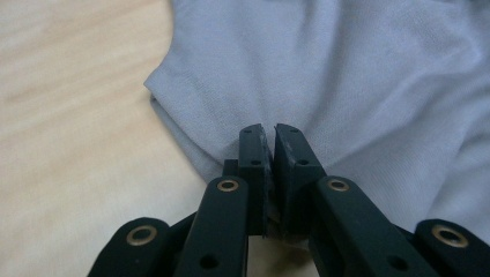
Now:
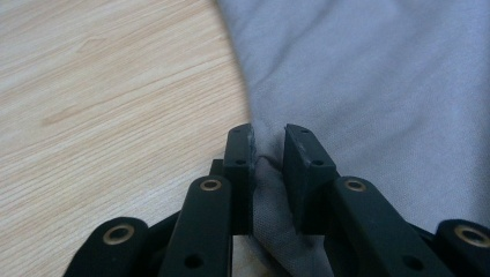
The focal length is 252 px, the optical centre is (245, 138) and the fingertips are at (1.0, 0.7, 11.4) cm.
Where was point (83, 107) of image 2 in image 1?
[51, 86]
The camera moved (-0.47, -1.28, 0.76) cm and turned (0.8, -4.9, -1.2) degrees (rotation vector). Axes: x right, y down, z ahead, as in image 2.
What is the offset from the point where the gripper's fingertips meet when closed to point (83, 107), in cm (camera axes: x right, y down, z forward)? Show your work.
In image 1: (51, 86)
Lens distortion: small
Corrected for the turn = (51, 86) rotated by (-0.8, 4.9, 1.2) degrees = (85, 89)
Disparity in y = 89 - 107 = -18 px
Pixels from centre = 89 - 138 = -49 px
Depth = (focal length * move down - pixels from centre * move ahead) / disparity = (252 * (-1.28) - (-49) * 0.76) / (-18) = (-322.56 - (-37.24)) / (-18) = -285.32 / (-18) = 15.9 cm
Right of the camera = (x - centre x) * depth / focal length = (83 - 245) * 15.9 / 252 = -10.2 cm
Down from the camera = (y - centre y) * depth / focal length = (107 - 138) * 15.9 / 252 = -2.0 cm
Offset = (right, down, depth) - fingertips = (-10.2, -2.0, 15.9) - (1.0, 0.7, 11.4) = (-11.2, -2.7, 4.5) cm
Would the fingertips close on that exact spot? no
